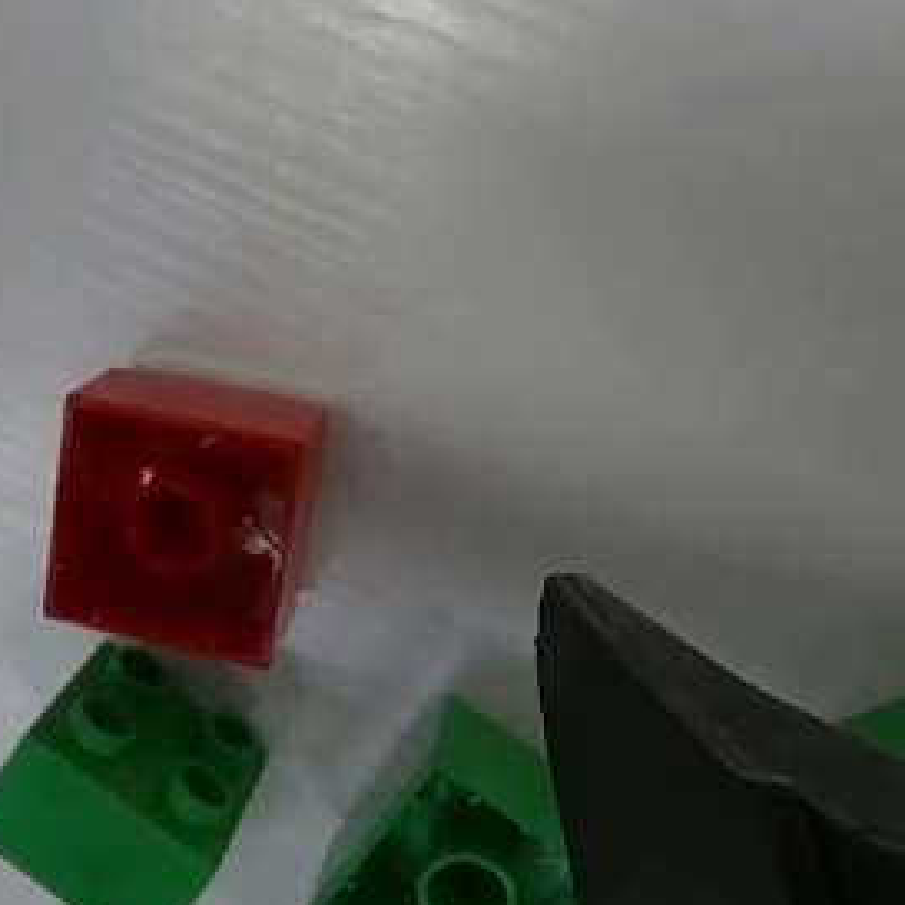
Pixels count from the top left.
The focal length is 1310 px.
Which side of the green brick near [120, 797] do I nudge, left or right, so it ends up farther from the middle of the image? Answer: right
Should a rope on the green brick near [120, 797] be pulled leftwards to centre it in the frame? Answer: no
